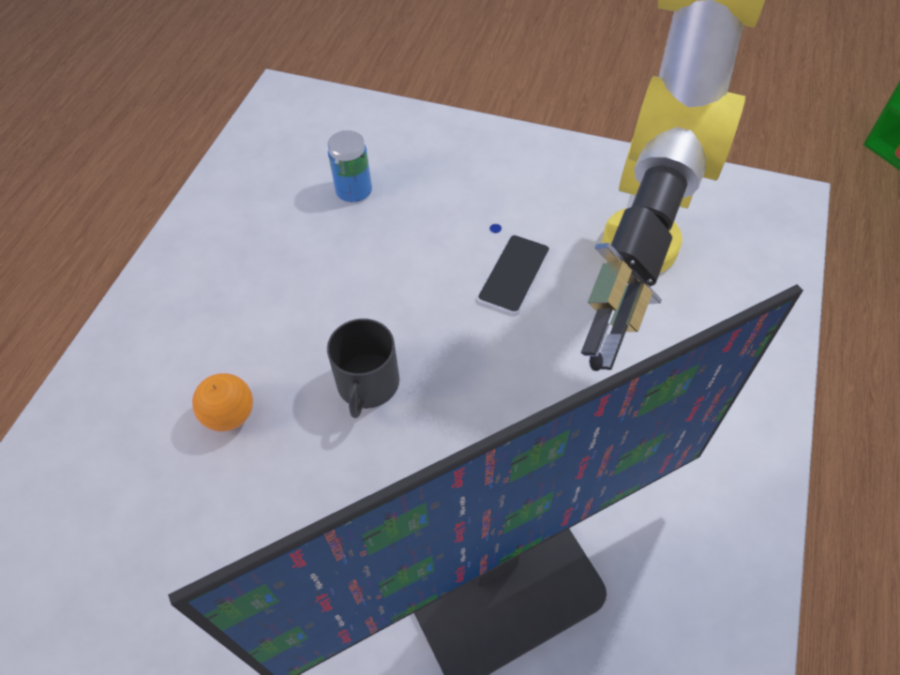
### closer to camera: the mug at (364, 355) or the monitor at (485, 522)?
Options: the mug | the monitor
the monitor

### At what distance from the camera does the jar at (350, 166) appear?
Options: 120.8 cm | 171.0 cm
120.8 cm

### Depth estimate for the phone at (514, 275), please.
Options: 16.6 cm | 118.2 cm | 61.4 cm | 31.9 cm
118.2 cm

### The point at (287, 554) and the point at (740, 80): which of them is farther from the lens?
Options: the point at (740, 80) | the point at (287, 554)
the point at (740, 80)

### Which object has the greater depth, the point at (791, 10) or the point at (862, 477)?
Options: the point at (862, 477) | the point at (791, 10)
the point at (791, 10)

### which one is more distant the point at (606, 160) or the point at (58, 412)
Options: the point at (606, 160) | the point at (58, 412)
the point at (606, 160)

